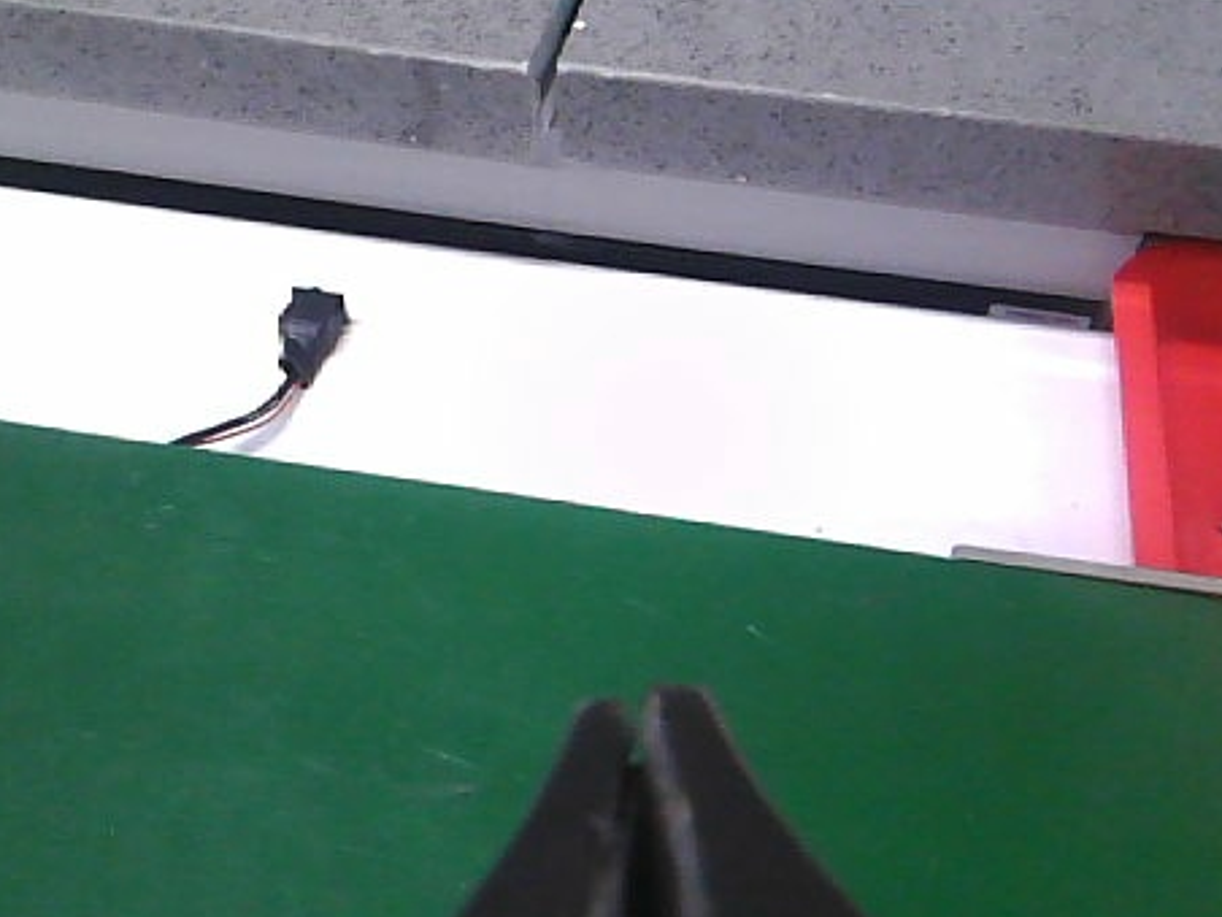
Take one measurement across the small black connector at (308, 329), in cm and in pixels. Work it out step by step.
Real size: about 3.7 cm
Opposite edges: (286, 375), (328, 292)
Size in pixels = sqrt((328 - 286)^2 + (375 - 292)^2) = 93 px
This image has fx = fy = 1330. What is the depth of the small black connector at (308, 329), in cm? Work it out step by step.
Distance from the camera = focal length * real size / size in pixels = 1330 * 3.7 / 93 = 52.9 cm
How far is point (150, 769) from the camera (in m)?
0.313
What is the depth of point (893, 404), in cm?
48.8
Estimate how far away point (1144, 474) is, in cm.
42.5
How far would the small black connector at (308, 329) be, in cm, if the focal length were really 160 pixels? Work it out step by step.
Distance from the camera = focal length * real size / size in pixels = 160 * 3.7 / 93 = 6.4 cm
